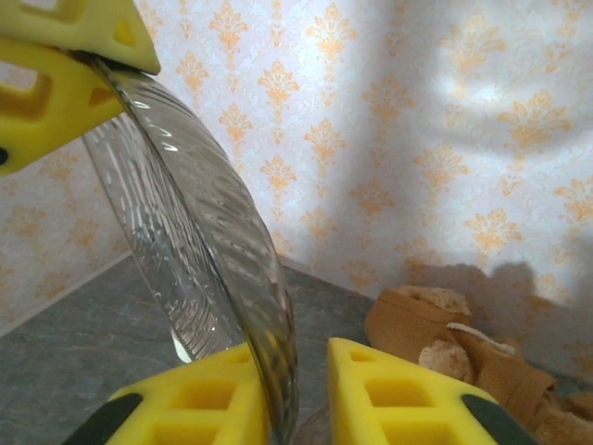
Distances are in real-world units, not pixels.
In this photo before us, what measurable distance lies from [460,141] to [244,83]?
282mm

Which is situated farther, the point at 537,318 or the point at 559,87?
the point at 537,318

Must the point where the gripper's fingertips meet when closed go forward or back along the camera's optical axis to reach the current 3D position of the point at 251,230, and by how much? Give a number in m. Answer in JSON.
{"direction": "back", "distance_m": 0.020}

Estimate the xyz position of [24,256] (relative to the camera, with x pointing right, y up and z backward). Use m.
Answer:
(-0.410, -0.055, -0.534)

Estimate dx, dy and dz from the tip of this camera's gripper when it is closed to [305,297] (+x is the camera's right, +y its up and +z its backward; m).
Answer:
(0.007, -0.079, -0.442)

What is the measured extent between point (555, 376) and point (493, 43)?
1.277 feet

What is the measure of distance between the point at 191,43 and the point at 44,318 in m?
0.426

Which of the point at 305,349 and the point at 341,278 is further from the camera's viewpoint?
the point at 341,278

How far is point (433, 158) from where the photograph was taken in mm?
404

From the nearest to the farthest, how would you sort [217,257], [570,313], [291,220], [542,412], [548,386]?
[217,257], [542,412], [548,386], [570,313], [291,220]

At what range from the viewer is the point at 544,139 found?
0.344 meters

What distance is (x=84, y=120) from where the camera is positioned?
0.252ft

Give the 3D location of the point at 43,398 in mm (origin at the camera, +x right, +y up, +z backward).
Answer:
(-283, -197, -395)

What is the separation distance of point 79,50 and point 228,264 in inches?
1.97

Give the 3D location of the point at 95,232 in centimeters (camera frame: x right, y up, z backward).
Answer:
(-35.6, -2.2, -62.7)

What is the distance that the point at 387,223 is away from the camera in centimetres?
47.0

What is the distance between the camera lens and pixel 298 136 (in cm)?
47.7

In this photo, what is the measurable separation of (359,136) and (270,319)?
391mm

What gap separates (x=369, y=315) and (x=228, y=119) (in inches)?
13.06

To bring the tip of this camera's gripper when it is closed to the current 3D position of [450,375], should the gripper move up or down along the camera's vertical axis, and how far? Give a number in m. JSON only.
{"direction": "down", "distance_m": 0.092}

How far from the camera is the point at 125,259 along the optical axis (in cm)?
60.2

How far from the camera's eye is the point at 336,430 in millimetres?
74

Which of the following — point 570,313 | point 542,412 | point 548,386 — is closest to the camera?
point 542,412

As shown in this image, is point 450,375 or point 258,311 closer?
point 258,311

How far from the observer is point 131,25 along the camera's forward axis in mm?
75

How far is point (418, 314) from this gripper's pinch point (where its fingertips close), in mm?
327

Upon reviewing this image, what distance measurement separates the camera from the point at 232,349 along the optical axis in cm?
8.2
